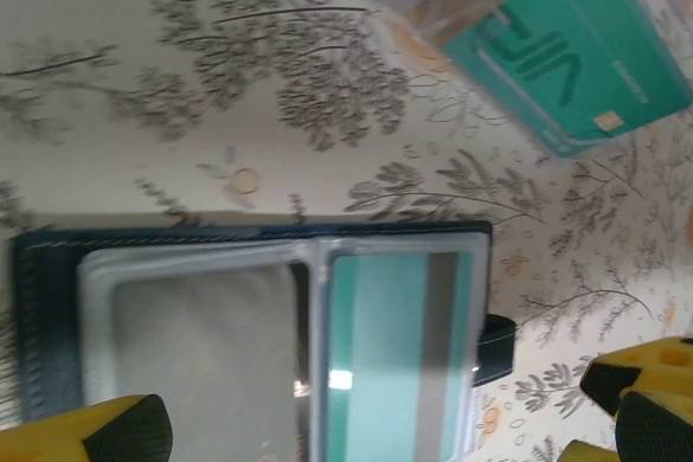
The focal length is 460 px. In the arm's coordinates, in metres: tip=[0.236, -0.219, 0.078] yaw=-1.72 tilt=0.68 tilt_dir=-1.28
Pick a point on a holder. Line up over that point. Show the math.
Holder: pixel (42, 316)
Where the gripper would land: (281, 335)
Error right in the picture ≈ -0.057 m
Error up in the picture ≈ 0.016 m
Picture right, in the arm's axes = (cos(yaw), sin(yaw)) = (cos(-1.72), sin(-1.72)) = (-0.149, -0.989)
Picture up, in the arm's axes = (-sin(yaw), cos(yaw)) = (0.989, -0.149)
Move = error right × picture right + error up × picture up = -0.057 × (-0.149, -0.989) + 0.016 × (0.989, -0.149) = (0.024, 0.054) m
Goal = tip + move = (0.236, -0.219) + (0.024, 0.054) = (0.260, -0.165) m
Length of the move = √(0.024² + 0.054²) = 0.059 m
Lined up already (within 0.02 m)? 0.059 ≥ 0.02, so no
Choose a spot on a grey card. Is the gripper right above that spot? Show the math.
Grey card: pixel (196, 364)
Where the gripper would land: (281, 335)
Error right in the picture ≈ -0.025 m
Error up in the picture ≈ -0.003 m
Picture right, in the arm's axes = (cos(yaw), sin(yaw)) = (cos(-1.72), sin(-1.72)) = (-0.149, -0.989)
Picture up, in the arm's axes = (-sin(yaw), cos(yaw)) = (0.989, -0.149)
Move = error right × picture right + error up × picture up = -0.025 × (-0.149, -0.989) + (-0.003) × (0.989, -0.149) = (0.001, 0.025) m
Goal = tip + move = (0.236, -0.219) + (0.001, 0.025) = (0.237, -0.194) m
Length of the move = √(0.001² + 0.025²) = 0.025 m
Lined up (within 0.02 m)? 0.025 ≥ 0.02, so no
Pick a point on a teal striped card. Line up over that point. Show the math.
Teal striped card: pixel (385, 364)
Where the gripper would land: (281, 335)
Error right in the picture ≈ 0.037 m
Error up in the picture ≈ -0.020 m
Picture right, in the arm's axes = (cos(yaw), sin(yaw)) = (cos(-1.72), sin(-1.72)) = (-0.149, -0.989)
Picture up, in the arm's axes = (-sin(yaw), cos(yaw)) = (0.989, -0.149)
Move = error right × picture right + error up × picture up = 0.037 × (-0.149, -0.989) + (-0.020) × (0.989, -0.149) = (-0.025, -0.034) m
Goal = tip + move = (0.236, -0.219) + (-0.025, -0.034) = (0.211, -0.253) m
Length of the move = √((-0.025)² + (-0.034)²) = 0.042 m
Lined up already (within 0.02 m)? 0.042 ≥ 0.02, so no
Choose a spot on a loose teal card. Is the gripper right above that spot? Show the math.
Loose teal card: pixel (569, 68)
Where the gripper would land: (281, 335)
Error right in the picture ≈ 0.098 m
Error up in the picture ≈ 0.081 m
Picture right, in the arm's axes = (cos(yaw), sin(yaw)) = (cos(-1.72), sin(-1.72)) = (-0.149, -0.989)
Picture up, in the arm's axes = (-sin(yaw), cos(yaw)) = (0.989, -0.149)
Move = error right × picture right + error up × picture up = 0.098 × (-0.149, -0.989) + 0.081 × (0.989, -0.149) = (0.066, -0.109) m
Goal = tip + move = (0.236, -0.219) + (0.066, -0.109) = (0.302, -0.328) m
Length of the move = √(0.066² + (-0.109)²) = 0.127 m
Lined up (within 0.02 m)? 0.127 ≥ 0.02, so no
